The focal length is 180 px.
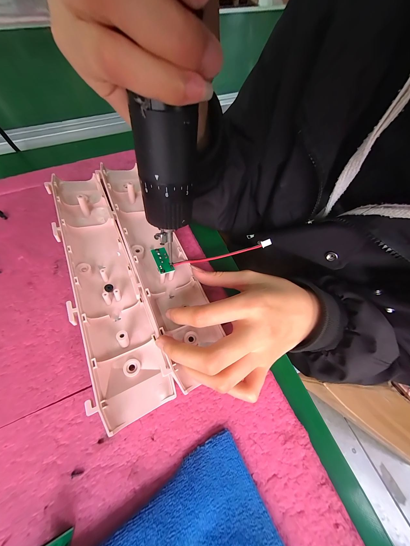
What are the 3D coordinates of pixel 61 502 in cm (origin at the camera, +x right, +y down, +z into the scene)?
(-9.4, 15.1, 11.9)

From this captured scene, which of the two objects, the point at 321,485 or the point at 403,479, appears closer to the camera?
the point at 321,485

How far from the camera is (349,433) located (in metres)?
0.790

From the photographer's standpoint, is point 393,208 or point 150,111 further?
point 393,208

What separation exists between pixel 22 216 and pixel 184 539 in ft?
1.088

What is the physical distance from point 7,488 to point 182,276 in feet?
0.630

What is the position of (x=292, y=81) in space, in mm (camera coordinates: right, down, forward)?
(77, -170, 166)

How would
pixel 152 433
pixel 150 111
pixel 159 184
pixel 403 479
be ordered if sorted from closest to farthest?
pixel 150 111 < pixel 159 184 < pixel 152 433 < pixel 403 479

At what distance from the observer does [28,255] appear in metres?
0.204

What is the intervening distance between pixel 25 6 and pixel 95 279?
96.3 centimetres

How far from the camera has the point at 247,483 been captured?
121mm

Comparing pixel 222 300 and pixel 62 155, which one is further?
pixel 62 155

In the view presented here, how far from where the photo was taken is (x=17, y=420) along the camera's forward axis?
0.137 m

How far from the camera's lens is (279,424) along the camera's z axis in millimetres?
141

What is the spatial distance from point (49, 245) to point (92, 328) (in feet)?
0.388

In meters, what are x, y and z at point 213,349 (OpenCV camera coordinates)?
(0.006, 0.048, 0.114)

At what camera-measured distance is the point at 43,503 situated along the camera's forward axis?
119 mm

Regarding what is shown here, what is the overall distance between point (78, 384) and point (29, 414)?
3.6 cm

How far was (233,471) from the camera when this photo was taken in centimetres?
12.3

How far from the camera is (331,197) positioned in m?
0.185

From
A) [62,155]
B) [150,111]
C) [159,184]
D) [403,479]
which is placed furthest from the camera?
[403,479]

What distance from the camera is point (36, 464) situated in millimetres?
128

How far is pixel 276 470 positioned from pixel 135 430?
10.6 cm
